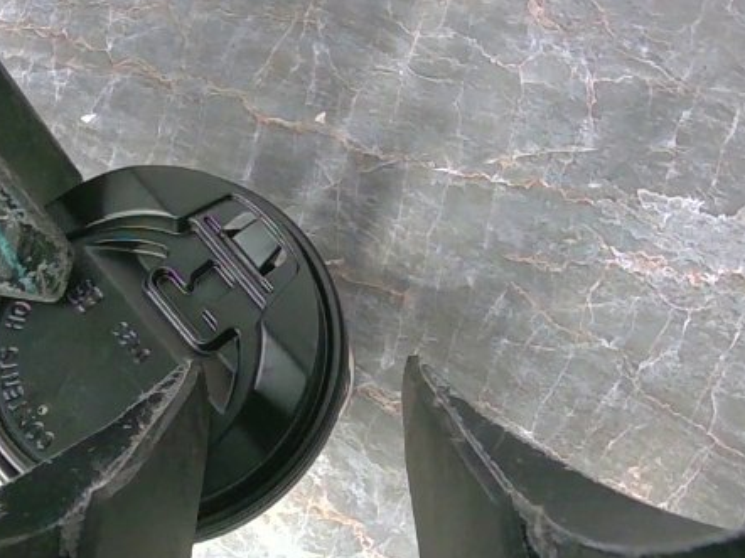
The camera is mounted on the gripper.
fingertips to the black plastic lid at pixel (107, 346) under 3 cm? no
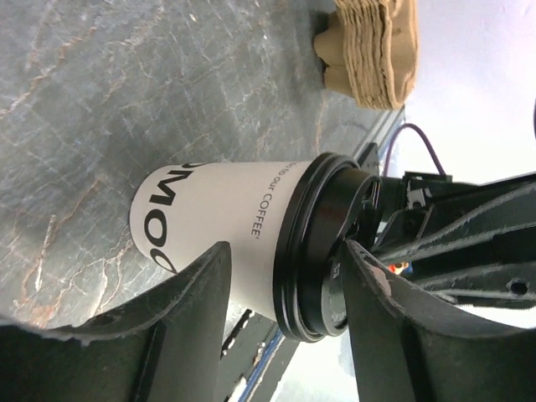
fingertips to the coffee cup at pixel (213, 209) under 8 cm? yes
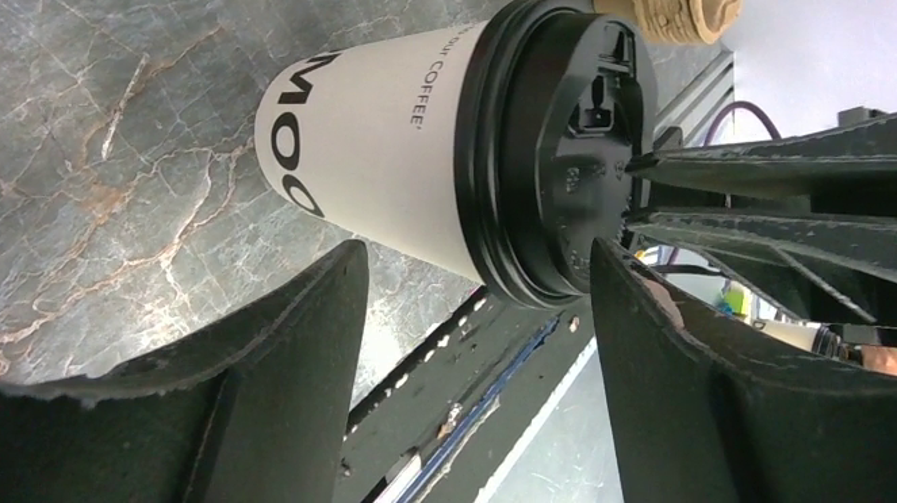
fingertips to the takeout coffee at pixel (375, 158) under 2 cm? no
